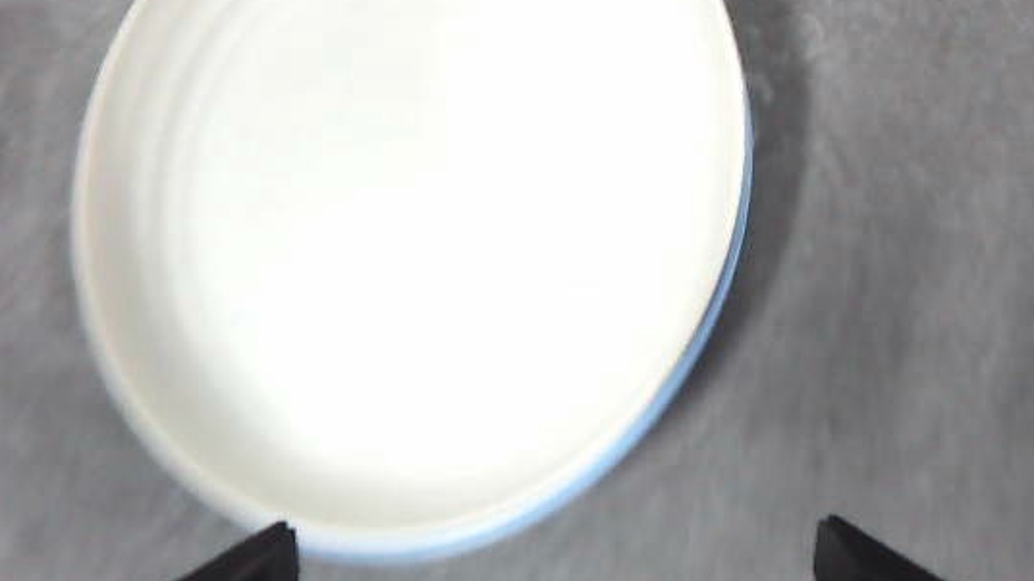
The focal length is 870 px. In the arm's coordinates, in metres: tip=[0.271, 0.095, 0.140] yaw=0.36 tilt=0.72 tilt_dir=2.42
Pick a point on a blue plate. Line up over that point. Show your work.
Blue plate: at (587, 323)
Where the gripper would land: (721, 556)
Error right in the image ~ -0.033 m
Error up in the image ~ 0.063 m
Image right, in the arm's axes = (cos(yaw), sin(yaw)) = (cos(0.36), sin(0.36)) = (0.936, 0.352)
Image up, in the arm's axes = (-sin(yaw), cos(yaw)) = (-0.352, 0.936)
Move = error right * image right + error up * image up = -0.033 * (0.936, 0.352) + 0.063 * (-0.352, 0.936) = (-0.053, 0.047) m
Goal = tip + move = (0.271, 0.095) + (-0.053, 0.047) = (0.218, 0.142) m
Length of the move = sqrt((-0.053)**2 + 0.047**2) = 0.071 m
Already lined up (within 0.02 m)? 0.071 >= 0.02, so no
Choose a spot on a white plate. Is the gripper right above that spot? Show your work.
White plate: at (423, 188)
Where the gripper would land: (721, 556)
Error right in the image ~ -0.084 m
Error up in the image ~ 0.109 m
Image right, in the arm's axes = (cos(yaw), sin(yaw)) = (cos(0.36), sin(0.36)) = (0.936, 0.352)
Image up, in the arm's axes = (-sin(yaw), cos(yaw)) = (-0.352, 0.936)
Move = error right * image right + error up * image up = -0.084 * (0.936, 0.352) + 0.109 * (-0.352, 0.936) = (-0.117, 0.072) m
Goal = tip + move = (0.271, 0.095) + (-0.117, 0.072) = (0.154, 0.167) m
Length of the move = sqrt((-0.117)**2 + 0.072**2) = 0.137 m
Lined up (within 0.02 m)? 0.137 >= 0.02, so no
